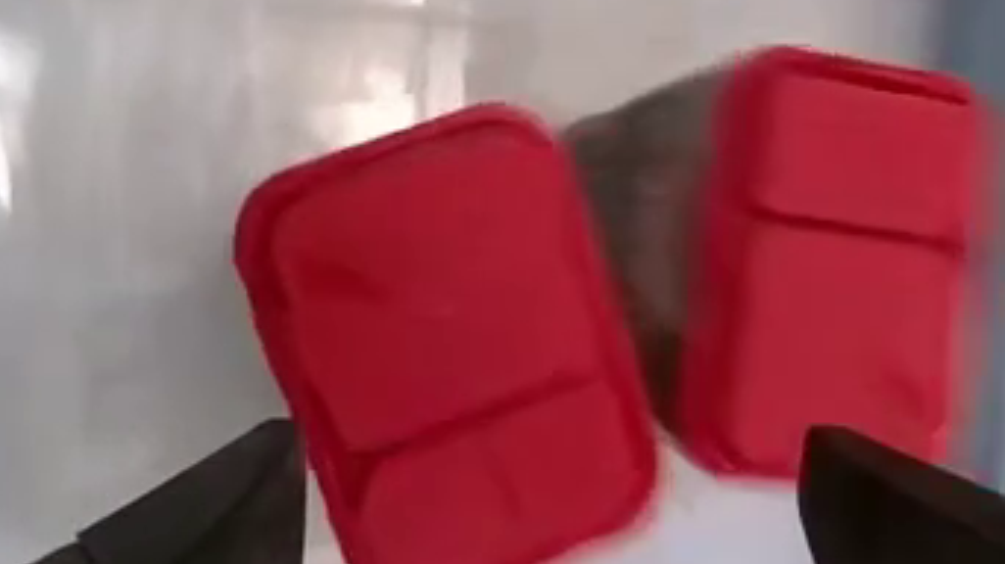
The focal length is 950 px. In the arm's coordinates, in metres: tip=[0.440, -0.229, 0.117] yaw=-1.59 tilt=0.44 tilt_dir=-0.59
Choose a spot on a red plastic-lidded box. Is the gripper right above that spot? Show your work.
Red plastic-lidded box: pixel (448, 353)
Where the gripper would land: (491, 431)
Offset right in the image ≈ -0.006 m
Offset up in the image ≈ 0.011 m
Image right, in the arm's axes = (cos(yaw), sin(yaw)) = (cos(-1.59), sin(-1.59)) = (-0.019, -1.000)
Image up, in the arm's axes = (-sin(yaw), cos(yaw)) = (1.000, -0.019)
Move = offset right × image right + offset up × image up = -0.006 × (-0.019, -1.000) + 0.011 × (1.000, -0.019) = (0.011, 0.006) m
Goal = tip + move = (0.440, -0.229) + (0.011, 0.006) = (0.451, -0.223) m
Length of the move = √(0.011² + 0.006²) = 0.013 m
Lined up (within 0.02 m)? 0.013 < 0.02, so yes
